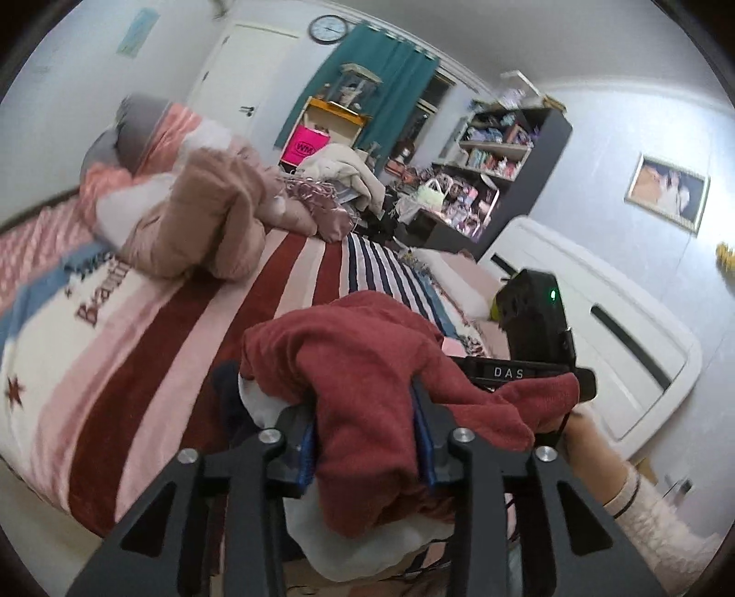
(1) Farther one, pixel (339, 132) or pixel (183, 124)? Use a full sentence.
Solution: Of the pair pixel (339, 132) and pixel (183, 124), the one farther out is pixel (339, 132).
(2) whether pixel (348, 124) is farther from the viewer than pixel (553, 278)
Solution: yep
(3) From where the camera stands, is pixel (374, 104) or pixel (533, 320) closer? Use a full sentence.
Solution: When pixel (374, 104) and pixel (533, 320) are compared by distance to the camera, the closer is pixel (533, 320).
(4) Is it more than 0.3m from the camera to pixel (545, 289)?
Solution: nope
